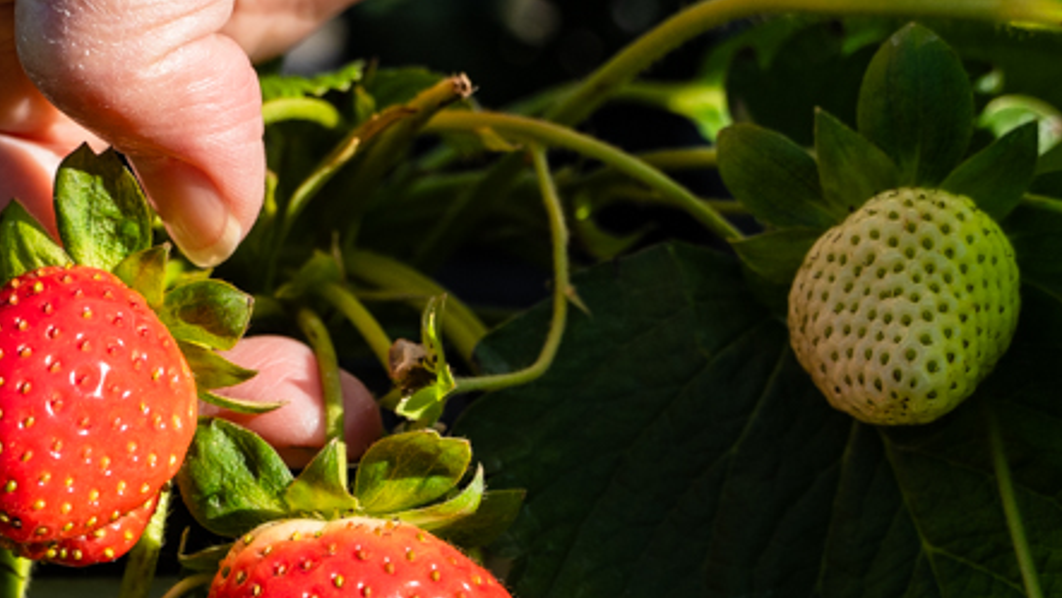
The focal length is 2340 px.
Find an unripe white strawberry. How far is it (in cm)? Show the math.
Position in the image: (904, 306)
Edge pixels: (832, 404), (979, 207)
Apparent span = √((979 - 832)² + (404 - 207)²) = 246 px
Real span ≈ 2.3 cm
Depth = focal length × real span / apparent span = 2340 × 2.3 / 246 = 21.9 cm
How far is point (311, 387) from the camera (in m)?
0.22
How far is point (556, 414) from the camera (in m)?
0.23
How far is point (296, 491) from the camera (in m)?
0.21
